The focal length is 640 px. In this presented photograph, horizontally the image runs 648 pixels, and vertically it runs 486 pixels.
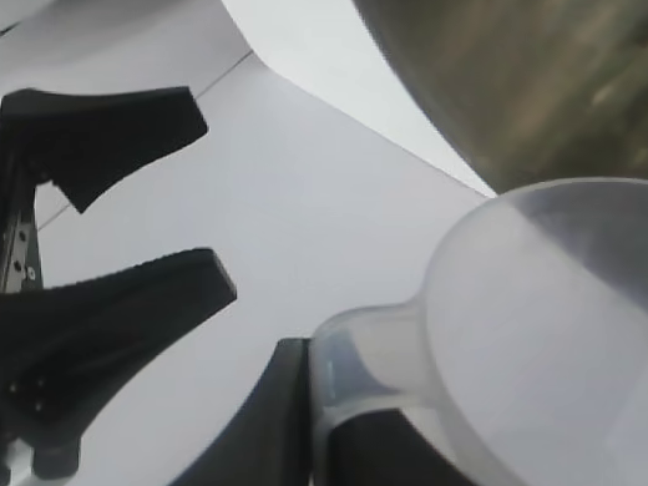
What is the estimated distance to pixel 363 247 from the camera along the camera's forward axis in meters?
0.498

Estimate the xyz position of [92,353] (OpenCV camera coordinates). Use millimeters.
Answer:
(-66, 31, 184)

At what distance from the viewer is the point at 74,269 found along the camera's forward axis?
0.619 m

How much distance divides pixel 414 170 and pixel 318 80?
13.2cm

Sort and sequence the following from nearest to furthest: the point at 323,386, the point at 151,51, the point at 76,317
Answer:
the point at 323,386
the point at 76,317
the point at 151,51

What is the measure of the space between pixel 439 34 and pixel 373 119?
36.5 centimetres

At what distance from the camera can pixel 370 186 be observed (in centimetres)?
53.2

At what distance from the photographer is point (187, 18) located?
851 mm

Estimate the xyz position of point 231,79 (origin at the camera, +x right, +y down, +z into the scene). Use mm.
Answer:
(-102, -179, 703)

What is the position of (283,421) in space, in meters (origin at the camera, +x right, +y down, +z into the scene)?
(-0.006, 0.024, 0.088)

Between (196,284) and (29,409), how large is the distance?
56 millimetres

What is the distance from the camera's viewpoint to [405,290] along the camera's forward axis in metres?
0.459

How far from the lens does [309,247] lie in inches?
20.49

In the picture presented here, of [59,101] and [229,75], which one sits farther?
[229,75]

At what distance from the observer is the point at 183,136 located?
10.46 inches

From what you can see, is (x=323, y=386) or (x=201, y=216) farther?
(x=201, y=216)

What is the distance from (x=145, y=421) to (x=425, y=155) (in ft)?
0.970

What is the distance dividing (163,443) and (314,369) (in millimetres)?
401

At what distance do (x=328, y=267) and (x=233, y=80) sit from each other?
0.299m

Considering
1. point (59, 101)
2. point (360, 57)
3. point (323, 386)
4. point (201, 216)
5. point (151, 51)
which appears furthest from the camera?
point (151, 51)

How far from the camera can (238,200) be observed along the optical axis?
587mm

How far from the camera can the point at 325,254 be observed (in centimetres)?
50.9

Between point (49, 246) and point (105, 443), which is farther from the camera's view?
point (49, 246)
